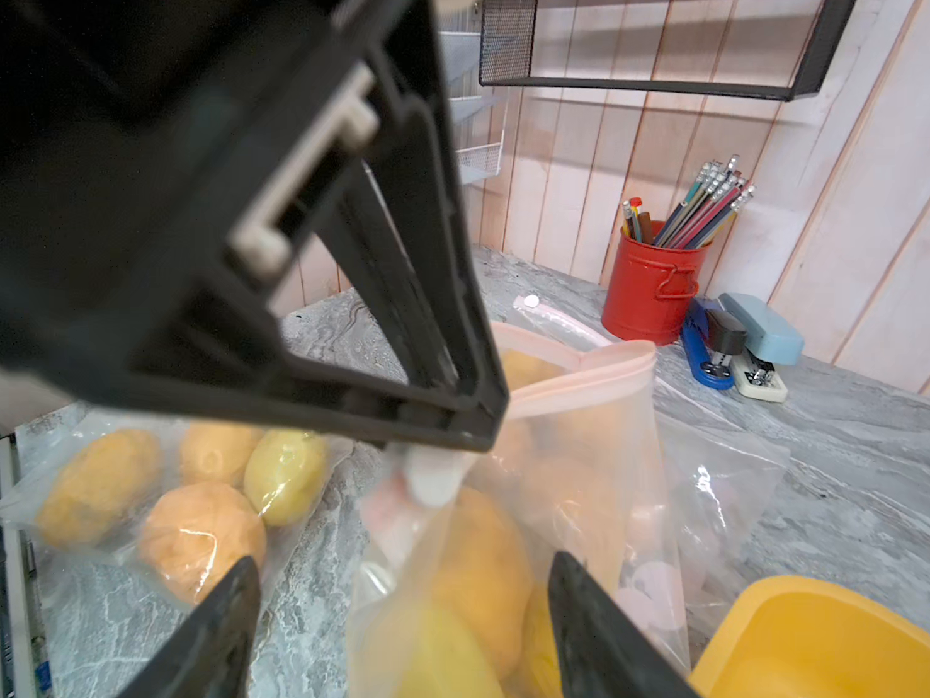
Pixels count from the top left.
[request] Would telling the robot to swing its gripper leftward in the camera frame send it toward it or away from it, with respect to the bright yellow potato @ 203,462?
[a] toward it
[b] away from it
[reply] [a]
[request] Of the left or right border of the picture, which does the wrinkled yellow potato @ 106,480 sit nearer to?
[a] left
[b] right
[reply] [a]
